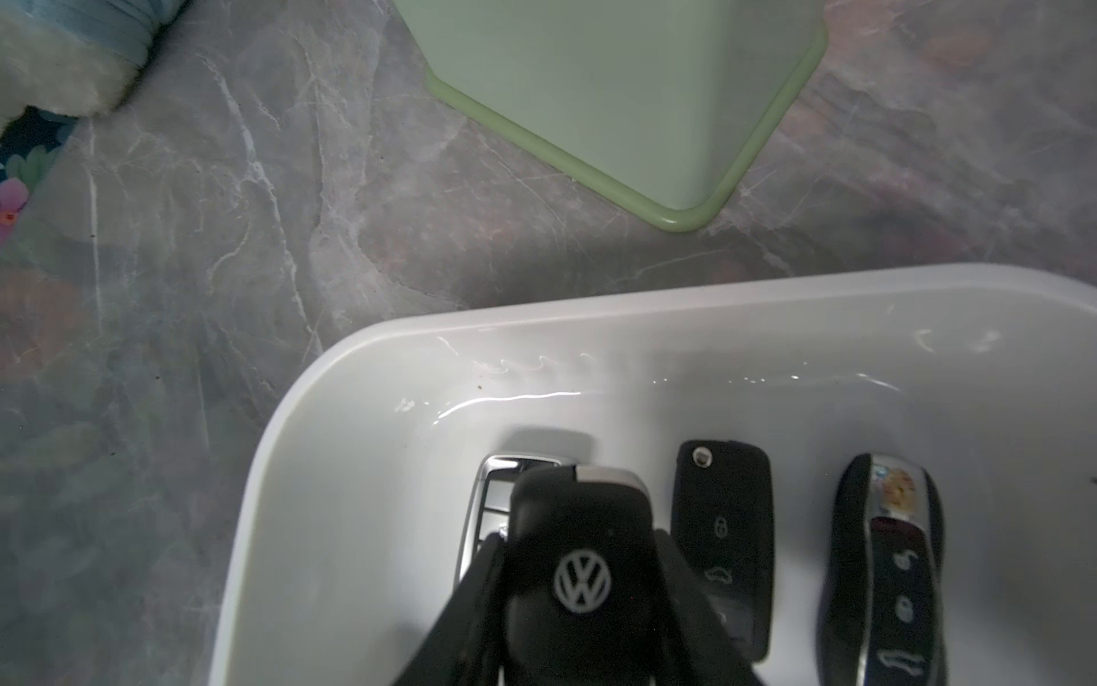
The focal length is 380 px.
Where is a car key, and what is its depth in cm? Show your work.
Location: (579, 570)
Endpoints: (504, 575), (659, 575)
Size in the image = 659 - 504 = 155 px
Real size ≈ 3.0 cm
Distance from the camera = focal length * real size / size in the image = 380 * 3.0 / 155 = 7.4 cm
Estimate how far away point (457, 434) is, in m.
0.174
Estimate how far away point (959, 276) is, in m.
0.093
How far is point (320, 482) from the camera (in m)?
0.129
